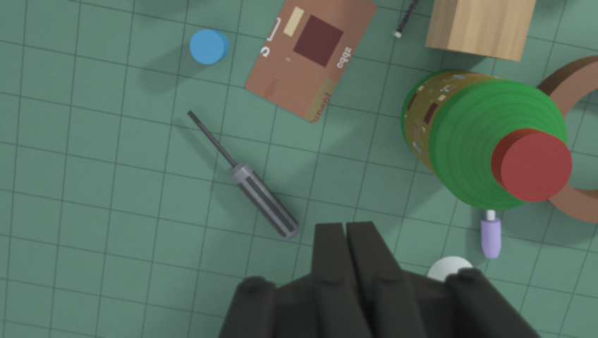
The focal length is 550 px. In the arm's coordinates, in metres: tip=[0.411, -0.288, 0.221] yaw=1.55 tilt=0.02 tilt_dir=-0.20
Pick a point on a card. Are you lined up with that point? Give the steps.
Card: pixel (309, 53)
Going straight down, the gripper lands at: (318, 123)
Gap right in the image ≈ -0.004 m
Gap up in the image ≈ 0.046 m
Image right, in the arm's axes = (cos(yaw), sin(yaw)) = (cos(1.55), sin(1.55)) = (0.021, 1.000)
Image up, in the arm's axes = (-sin(yaw), cos(yaw)) = (-1.000, 0.021)
Move = gap right · image right + gap up · image up = -0.004 · (0.021, 1.000) + 0.046 · (-1.000, 0.021) = (-0.046, -0.003) m
Target = tip + move = (0.411, -0.288) + (-0.046, -0.003) = (0.365, -0.291) m
Distance to move = √((-0.046)² + (-0.003)²) = 0.046 m
Lined up (within 0.02 m)? 0.046 ≥ 0.02, so no
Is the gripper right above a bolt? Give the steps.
Bolt: pixel (405, 20)
Going straight down, the gripper lands at: (318, 123)
Gap right in the image ≈ 0.058 m
Gap up in the image ≈ 0.064 m
Image right, in the arm's axes = (cos(yaw), sin(yaw)) = (cos(1.55), sin(1.55)) = (0.021, 1.000)
Image up, in the arm's axes = (-sin(yaw), cos(yaw)) = (-1.000, 0.021)
Move = gap right · image right + gap up · image up = 0.058 · (0.021, 1.000) + 0.064 · (-1.000, 0.021) = (-0.063, 0.059) m
Target = tip + move = (0.411, -0.288) + (-0.063, 0.059) = (0.348, -0.229) m
Distance to move = √((-0.063)² + 0.059²) = 0.086 m
Lined up (within 0.02 m)? 0.086 ≥ 0.02, so no
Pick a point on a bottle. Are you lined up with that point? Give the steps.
Bottle: pixel (487, 138)
Going straight down, the gripper lands at: (318, 123)
Gap right in the image ≈ 0.074 m
Gap up in the image ≈ 0.009 m, after correcting for the viewing angle (in raw pixels, the point is below the landing spot)
Image right, in the arm's axes = (cos(yaw), sin(yaw)) = (cos(1.55), sin(1.55)) = (0.021, 1.000)
Image up, in the arm's axes = (-sin(yaw), cos(yaw)) = (-1.000, 0.021)
Move = gap right · image right + gap up · image up = 0.074 · (0.021, 1.000) + 0.009 · (-1.000, 0.021) = (-0.007, 0.074) m
Target = tip + move = (0.411, -0.288) + (-0.007, 0.074) = (0.404, -0.214) m
Distance to move = √((-0.007)² + 0.074²) = 0.074 m
Lined up (within 0.02 m)? 0.074 ≥ 0.02, so no
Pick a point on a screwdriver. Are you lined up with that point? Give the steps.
Screwdriver: pixel (257, 191)
Going straight down, the gripper lands at: (318, 123)
Gap right in the image ≈ -0.042 m
Gap up in the image ≈ -0.041 m
Image right, in the arm's axes = (cos(yaw), sin(yaw)) = (cos(1.55), sin(1.55)) = (0.021, 1.000)
Image up, in the arm's axes = (-sin(yaw), cos(yaw)) = (-1.000, 0.021)
Move = gap right · image right + gap up · image up = -0.042 · (0.021, 1.000) + (-0.041) · (-1.000, 0.021) = (0.040, -0.043) m
Target = tip + move = (0.411, -0.288) + (0.040, -0.043) = (0.451, -0.331) m
Distance to move = √(0.040² + (-0.043)²) = 0.059 m
Lined up (within 0.02 m)? 0.059 ≥ 0.02, so no
